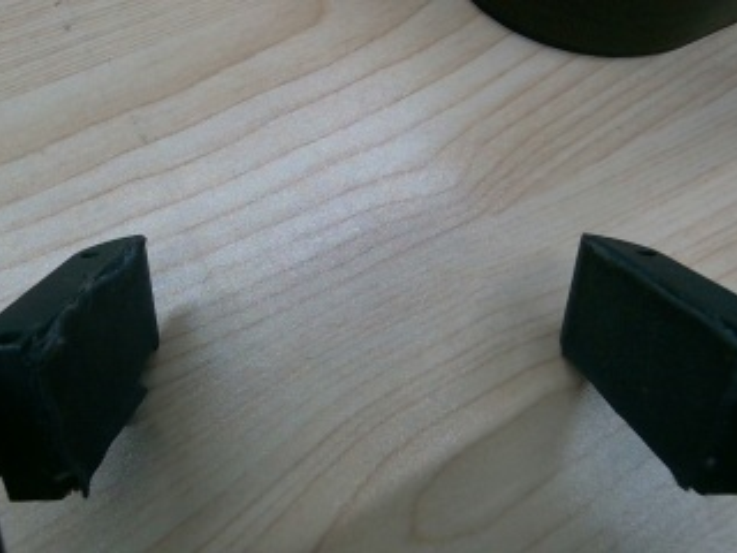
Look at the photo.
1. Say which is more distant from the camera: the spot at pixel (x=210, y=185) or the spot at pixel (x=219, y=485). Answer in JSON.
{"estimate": "spot at pixel (x=210, y=185)"}
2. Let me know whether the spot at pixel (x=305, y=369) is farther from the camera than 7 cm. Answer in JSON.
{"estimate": true}
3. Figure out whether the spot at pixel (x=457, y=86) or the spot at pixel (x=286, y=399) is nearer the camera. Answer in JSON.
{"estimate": "spot at pixel (x=286, y=399)"}
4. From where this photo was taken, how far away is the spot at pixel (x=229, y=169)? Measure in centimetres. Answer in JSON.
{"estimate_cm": 11.3}
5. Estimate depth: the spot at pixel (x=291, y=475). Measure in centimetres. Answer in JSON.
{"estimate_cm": 8.8}
